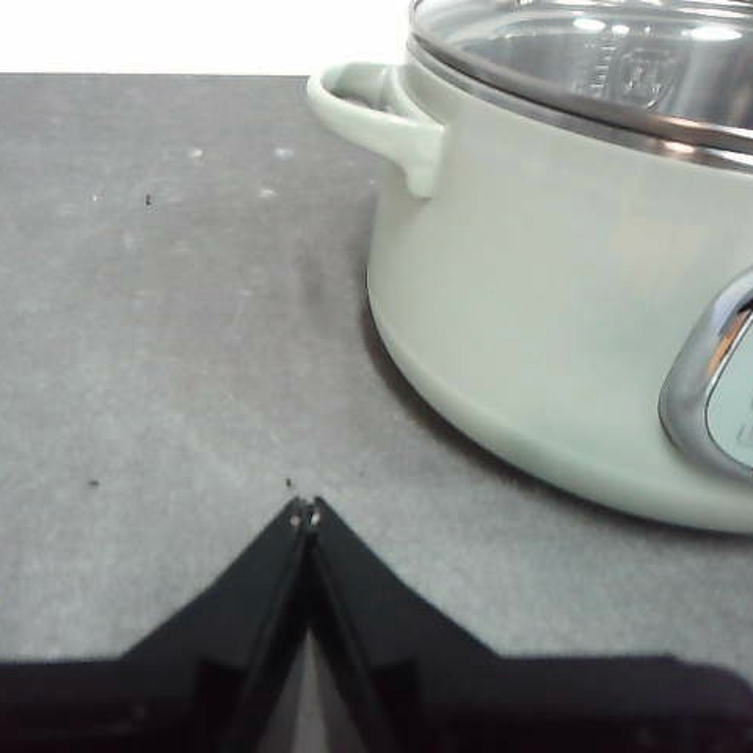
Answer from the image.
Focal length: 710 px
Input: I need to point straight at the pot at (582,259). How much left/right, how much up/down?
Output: Roughly 7.7 centimeters right and 3.3 centimeters up.
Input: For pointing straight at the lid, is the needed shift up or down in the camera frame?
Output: It's up.
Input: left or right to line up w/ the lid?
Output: Right.
